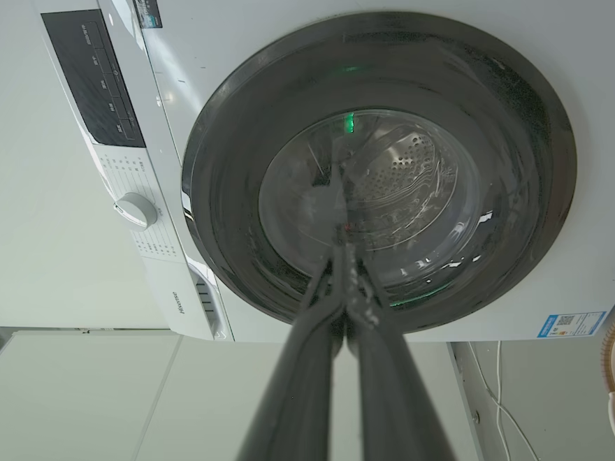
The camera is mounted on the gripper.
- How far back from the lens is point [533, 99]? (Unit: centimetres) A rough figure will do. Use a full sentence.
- Point [533, 99] lies at roughly 35 centimetres from the camera.
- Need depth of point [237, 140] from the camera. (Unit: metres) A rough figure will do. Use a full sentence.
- Point [237, 140] is at a depth of 0.38 metres.
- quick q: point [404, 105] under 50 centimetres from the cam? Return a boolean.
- True
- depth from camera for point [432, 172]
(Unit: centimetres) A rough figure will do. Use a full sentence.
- Point [432, 172] is at a depth of 45 centimetres.
